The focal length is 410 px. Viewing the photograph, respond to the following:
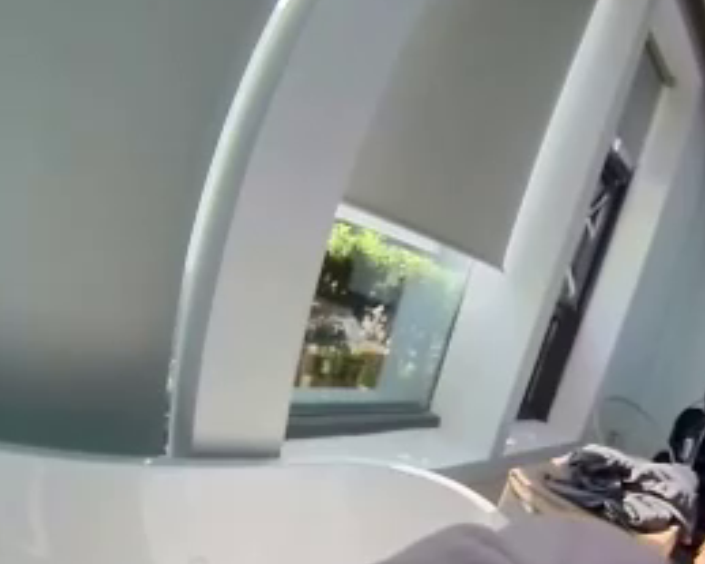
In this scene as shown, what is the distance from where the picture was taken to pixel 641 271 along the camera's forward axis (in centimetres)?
175.4

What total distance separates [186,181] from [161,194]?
0.055 m

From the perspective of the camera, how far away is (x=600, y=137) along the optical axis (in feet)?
4.190

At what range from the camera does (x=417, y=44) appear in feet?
3.511

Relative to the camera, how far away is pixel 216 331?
804mm

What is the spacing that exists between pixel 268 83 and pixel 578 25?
4.145 ft

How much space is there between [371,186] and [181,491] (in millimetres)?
812

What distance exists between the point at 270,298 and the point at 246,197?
19.2cm

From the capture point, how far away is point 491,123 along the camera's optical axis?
1.270 metres

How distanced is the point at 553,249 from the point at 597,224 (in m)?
0.928

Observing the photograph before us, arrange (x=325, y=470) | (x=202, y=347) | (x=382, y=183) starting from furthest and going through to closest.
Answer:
(x=382, y=183) > (x=325, y=470) > (x=202, y=347)

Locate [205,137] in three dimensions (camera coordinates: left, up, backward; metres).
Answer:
(0.304, 0.293, -0.891)

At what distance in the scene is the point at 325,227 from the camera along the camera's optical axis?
0.887 m

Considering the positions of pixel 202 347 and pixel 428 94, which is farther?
pixel 428 94

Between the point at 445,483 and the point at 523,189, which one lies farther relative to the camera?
the point at 523,189

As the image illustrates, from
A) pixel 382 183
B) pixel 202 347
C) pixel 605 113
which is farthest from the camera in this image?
pixel 605 113

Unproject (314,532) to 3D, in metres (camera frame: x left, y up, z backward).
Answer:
(0.123, -0.559, -0.863)

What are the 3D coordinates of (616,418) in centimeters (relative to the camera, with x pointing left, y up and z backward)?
(-160.9, -81.3, -206.9)

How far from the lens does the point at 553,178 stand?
1381 millimetres

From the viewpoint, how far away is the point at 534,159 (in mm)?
1421

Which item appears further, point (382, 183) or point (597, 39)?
point (597, 39)

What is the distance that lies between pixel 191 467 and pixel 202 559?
0.198 m

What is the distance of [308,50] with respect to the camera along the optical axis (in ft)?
2.597
